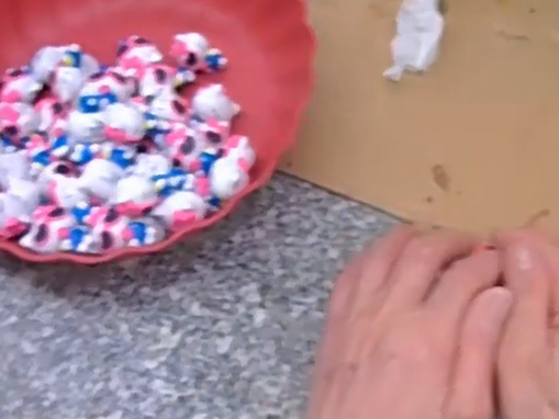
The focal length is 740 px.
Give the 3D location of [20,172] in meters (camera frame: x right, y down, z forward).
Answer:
(-0.152, -0.022, 0.437)

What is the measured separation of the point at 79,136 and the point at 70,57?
61 millimetres

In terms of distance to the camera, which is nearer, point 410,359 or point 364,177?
point 410,359

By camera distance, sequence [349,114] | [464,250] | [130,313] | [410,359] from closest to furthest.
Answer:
[410,359], [464,250], [130,313], [349,114]

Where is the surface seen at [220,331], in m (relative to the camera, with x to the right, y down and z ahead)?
(-0.032, 0.066, 0.406)

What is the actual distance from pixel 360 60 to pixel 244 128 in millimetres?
94

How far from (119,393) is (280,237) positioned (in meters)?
0.122

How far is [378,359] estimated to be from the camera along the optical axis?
33.6 centimetres

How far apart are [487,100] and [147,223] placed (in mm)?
229

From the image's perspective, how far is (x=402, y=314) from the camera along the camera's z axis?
0.343 m

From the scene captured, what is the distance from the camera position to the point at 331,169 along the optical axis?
1.482ft

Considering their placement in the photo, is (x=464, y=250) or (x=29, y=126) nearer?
(x=464, y=250)

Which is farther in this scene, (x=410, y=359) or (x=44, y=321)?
(x=44, y=321)

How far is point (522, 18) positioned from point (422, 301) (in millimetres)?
248

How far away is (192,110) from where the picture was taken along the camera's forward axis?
0.448m

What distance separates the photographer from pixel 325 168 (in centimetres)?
45.2

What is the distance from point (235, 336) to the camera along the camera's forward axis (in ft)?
1.329

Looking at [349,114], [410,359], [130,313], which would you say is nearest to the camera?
[410,359]

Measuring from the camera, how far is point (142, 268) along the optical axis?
43.1 cm

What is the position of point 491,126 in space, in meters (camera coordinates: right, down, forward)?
(0.133, -0.052, 0.465)

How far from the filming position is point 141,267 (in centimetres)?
43.1

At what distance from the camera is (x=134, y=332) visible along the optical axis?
40.9 cm

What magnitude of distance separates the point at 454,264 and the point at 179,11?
263 mm
